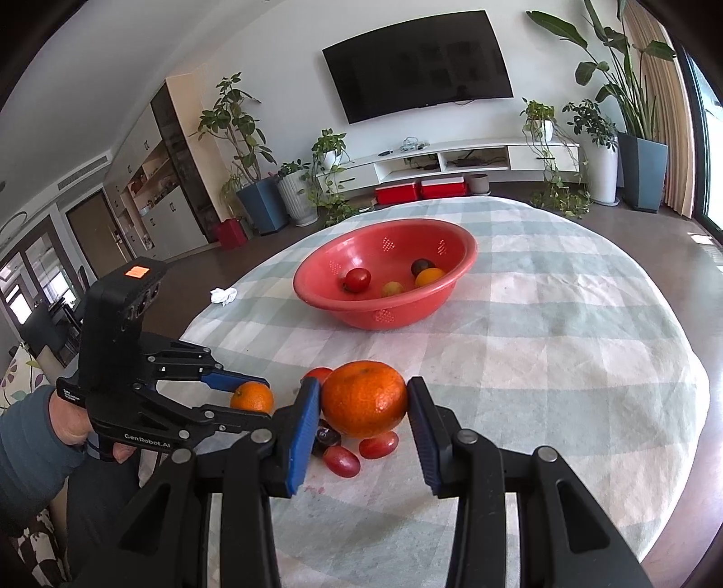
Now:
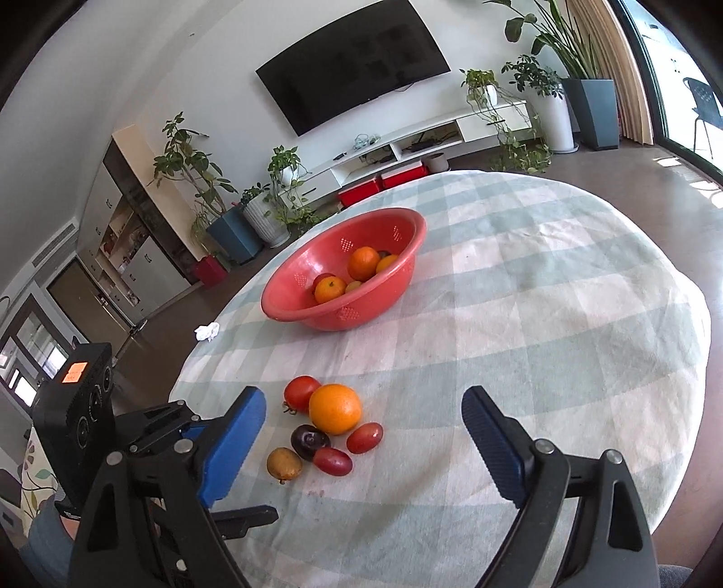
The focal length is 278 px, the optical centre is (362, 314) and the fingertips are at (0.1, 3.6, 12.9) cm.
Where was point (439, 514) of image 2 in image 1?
[439, 533]
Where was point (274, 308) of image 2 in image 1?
[306, 290]
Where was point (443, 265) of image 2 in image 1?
[481, 291]
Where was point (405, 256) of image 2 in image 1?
[455, 275]
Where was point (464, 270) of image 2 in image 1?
[500, 301]
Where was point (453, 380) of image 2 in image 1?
[474, 406]
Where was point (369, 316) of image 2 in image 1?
[402, 323]
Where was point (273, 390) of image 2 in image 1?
[286, 373]
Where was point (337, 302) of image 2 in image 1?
[377, 303]
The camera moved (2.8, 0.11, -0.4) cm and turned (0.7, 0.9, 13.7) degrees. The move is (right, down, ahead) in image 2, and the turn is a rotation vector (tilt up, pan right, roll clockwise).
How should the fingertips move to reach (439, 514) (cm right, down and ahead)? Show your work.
Match in image 1: (439, 533)
Lens distortion: too large to triangulate
Depth ≈ 12.3 cm
Right of the camera ≈ 4.4 cm
Down from the camera ≈ 11.4 cm
From the fingertips = (right, down, depth) - fingertips = (4.4, 11.4, 12.3) - (0.1, 3.6, 12.9) = (4.3, 7.8, -0.6) cm
Is that point where the fingertips would close? no
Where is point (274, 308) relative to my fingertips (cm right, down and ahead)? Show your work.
Match in image 1: (306, 290)
Lens distortion: too large to triangulate
Depth ≈ 26.7 cm
Right of the camera ≈ -8.8 cm
Down from the camera ≈ -0.6 cm
From the fingertips = (right, down, depth) - fingertips = (-8.8, -0.6, 26.7) - (0.1, 3.6, 12.9) = (-8.9, -4.2, 13.8) cm
Is that point where the fingertips would close? no
